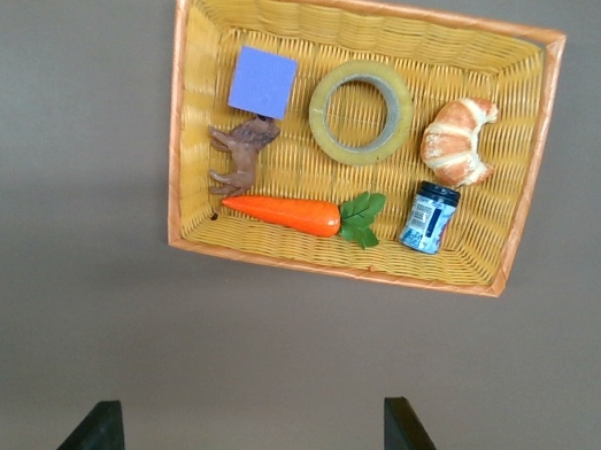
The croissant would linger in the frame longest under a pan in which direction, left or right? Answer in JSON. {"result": "right"}
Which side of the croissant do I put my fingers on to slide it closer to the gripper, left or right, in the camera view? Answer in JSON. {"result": "right"}
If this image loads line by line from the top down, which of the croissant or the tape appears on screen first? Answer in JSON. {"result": "the tape"}
